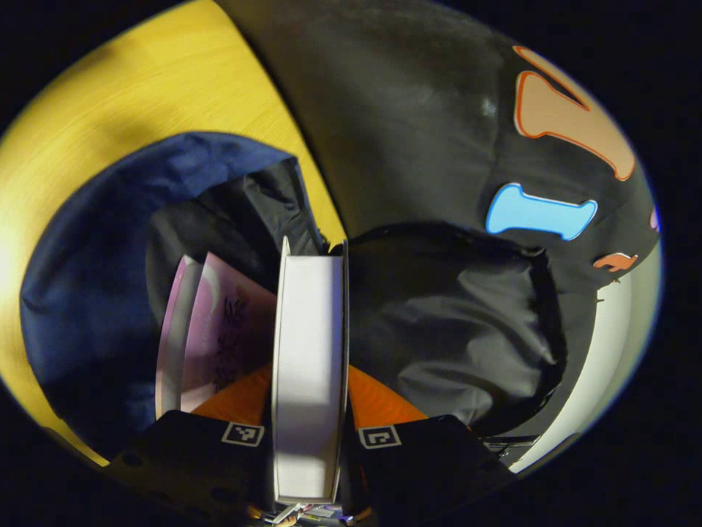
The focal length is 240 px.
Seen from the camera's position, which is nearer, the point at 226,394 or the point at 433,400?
the point at 226,394

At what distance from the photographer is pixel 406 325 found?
144 mm

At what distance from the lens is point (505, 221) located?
1.379 ft

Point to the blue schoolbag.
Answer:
(86, 278)

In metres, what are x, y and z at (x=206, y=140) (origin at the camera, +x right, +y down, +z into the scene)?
(-0.071, -0.074, 0.088)

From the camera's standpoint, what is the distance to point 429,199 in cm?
41.7

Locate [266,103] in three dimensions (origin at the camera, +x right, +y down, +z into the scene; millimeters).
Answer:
(-101, -247, 230)

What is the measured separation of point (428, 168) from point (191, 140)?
0.352m

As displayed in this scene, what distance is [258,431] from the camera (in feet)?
0.182

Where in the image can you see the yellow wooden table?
(137, 95)

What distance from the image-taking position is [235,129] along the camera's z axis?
19.9 cm

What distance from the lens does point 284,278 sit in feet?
0.401

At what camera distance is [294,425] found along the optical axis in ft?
0.270

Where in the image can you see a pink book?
[225, 329]

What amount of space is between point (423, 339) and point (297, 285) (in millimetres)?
88

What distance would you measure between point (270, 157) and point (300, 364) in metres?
0.136

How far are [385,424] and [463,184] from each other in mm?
411

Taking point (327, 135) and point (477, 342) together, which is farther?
point (327, 135)

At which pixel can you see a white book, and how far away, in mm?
(309,322), 112 mm

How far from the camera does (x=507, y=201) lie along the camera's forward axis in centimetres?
36.6

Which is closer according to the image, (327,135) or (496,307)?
(496,307)
